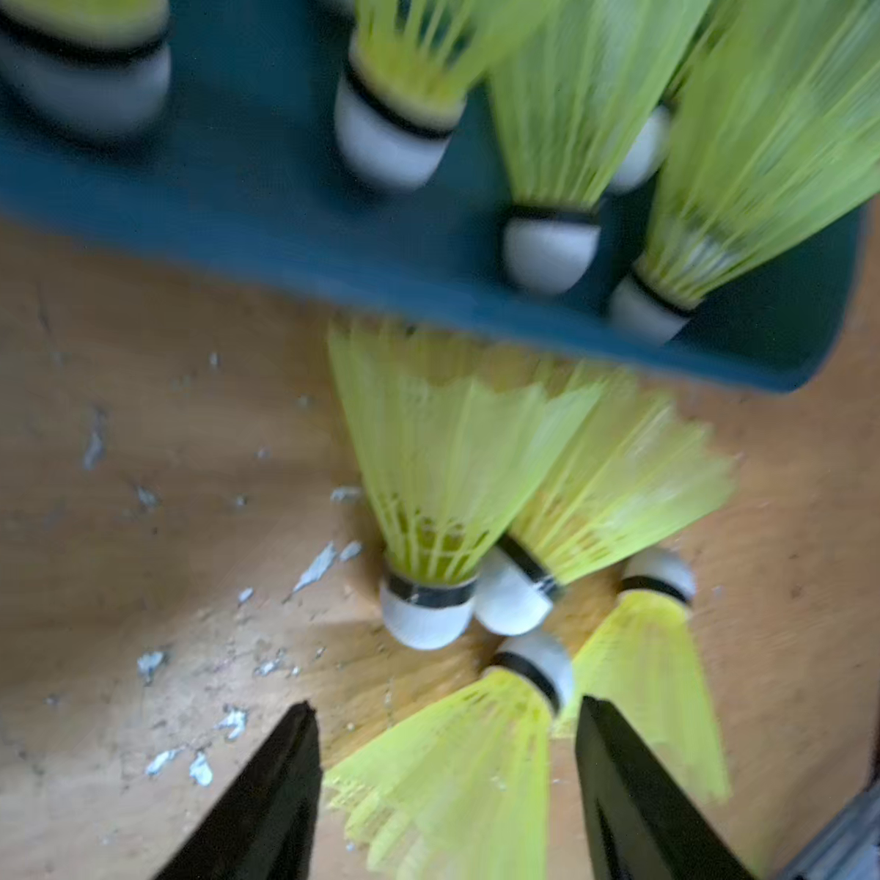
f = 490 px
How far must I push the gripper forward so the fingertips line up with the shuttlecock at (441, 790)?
Projected onto the approach axis, the distance from the fingertips to the shuttlecock at (441, 790) comes to 1.7 centimetres.

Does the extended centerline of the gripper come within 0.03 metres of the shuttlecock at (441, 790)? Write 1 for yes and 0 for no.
0

